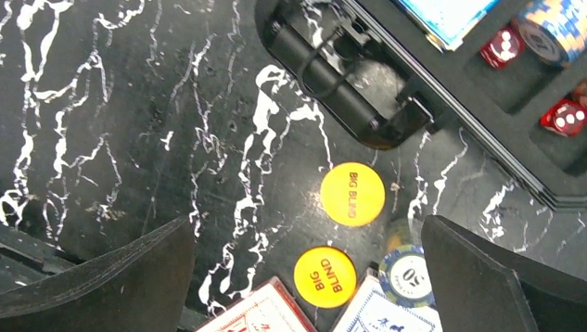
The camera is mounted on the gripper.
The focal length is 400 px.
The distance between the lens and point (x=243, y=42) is 30.7 cm.
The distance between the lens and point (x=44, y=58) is 34.8 cm.
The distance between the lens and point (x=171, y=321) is 12.4 cm.
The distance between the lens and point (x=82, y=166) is 35.3 cm.
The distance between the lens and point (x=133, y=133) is 33.8 cm.
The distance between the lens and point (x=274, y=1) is 26.5 cm.
